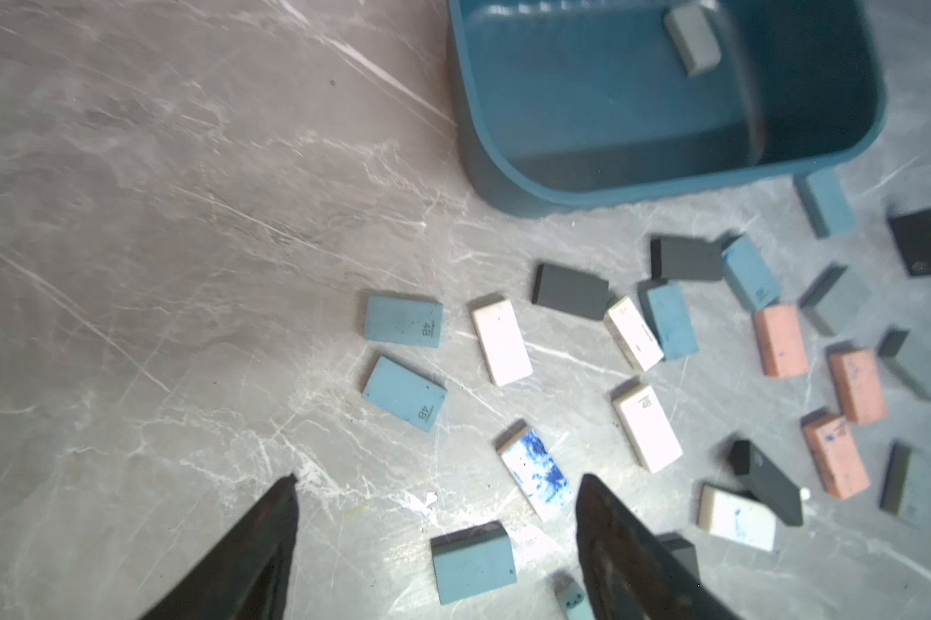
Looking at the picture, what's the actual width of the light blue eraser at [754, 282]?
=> around 28 millimetres
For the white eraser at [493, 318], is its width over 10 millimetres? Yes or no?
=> yes
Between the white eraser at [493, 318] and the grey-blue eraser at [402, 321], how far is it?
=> around 54 millimetres
